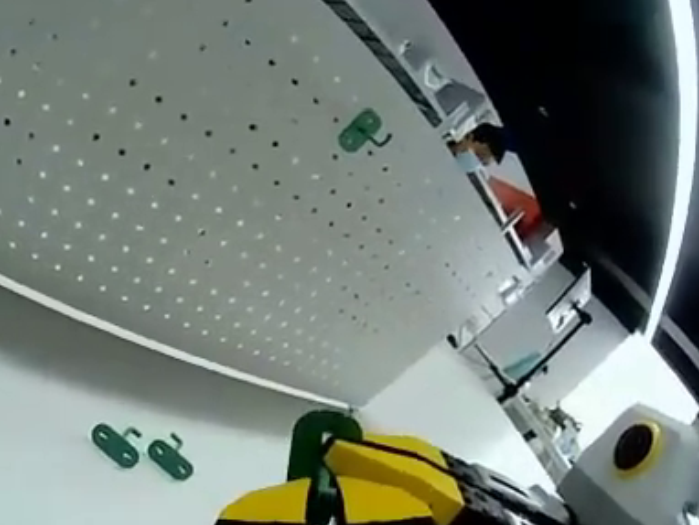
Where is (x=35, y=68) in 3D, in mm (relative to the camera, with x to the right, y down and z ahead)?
(-226, -153, 189)

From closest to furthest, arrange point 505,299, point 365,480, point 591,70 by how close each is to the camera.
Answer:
point 365,480
point 591,70
point 505,299

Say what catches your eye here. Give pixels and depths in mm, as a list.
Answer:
- pegboard (187, 160): 292 mm
- green hook (319, 439): 126 mm

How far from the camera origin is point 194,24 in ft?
0.758

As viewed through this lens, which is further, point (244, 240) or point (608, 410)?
point (608, 410)

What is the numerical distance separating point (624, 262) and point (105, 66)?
489.7 centimetres

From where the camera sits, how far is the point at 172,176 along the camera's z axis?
0.294 metres

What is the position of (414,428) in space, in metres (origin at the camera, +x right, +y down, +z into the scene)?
(0.144, 0.351, 0.765)

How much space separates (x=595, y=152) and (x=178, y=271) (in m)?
3.567

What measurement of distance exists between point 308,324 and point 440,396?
0.805m

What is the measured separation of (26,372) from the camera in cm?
22.9

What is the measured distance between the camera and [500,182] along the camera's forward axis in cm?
401.8

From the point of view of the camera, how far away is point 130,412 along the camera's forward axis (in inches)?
11.60

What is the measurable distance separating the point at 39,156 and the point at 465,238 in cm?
47.2

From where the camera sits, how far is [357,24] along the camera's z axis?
7.200 feet

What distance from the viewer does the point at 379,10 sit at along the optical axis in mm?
2492

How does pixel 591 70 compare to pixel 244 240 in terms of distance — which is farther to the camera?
pixel 591 70

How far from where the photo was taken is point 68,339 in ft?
0.963
